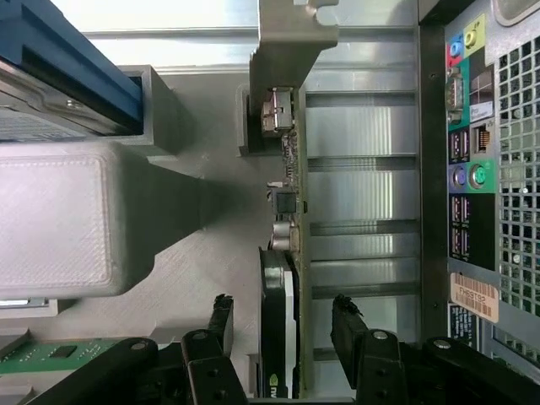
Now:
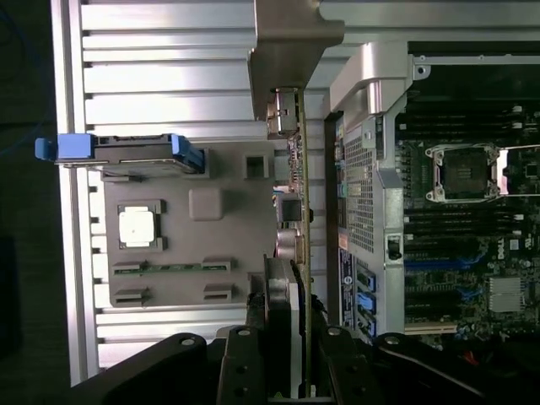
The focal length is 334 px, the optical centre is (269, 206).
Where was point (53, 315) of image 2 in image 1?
hidden
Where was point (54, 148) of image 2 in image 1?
out of view
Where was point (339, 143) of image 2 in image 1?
[463, 69]
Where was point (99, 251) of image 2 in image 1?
out of view
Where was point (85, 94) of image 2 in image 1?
out of view
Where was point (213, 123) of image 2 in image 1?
[174, 36]
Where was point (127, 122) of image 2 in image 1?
out of view
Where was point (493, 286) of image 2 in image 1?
out of view
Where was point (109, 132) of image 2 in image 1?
out of view
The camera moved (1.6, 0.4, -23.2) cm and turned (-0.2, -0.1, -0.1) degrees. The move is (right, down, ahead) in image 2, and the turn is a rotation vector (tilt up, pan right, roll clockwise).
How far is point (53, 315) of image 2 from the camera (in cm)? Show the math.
Same point in image 1: hidden, so can't triangulate
Depth: about 128.7 cm
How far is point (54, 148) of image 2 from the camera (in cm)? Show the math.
Same point in image 1: out of view, so can't triangulate
Depth: about 27.4 cm
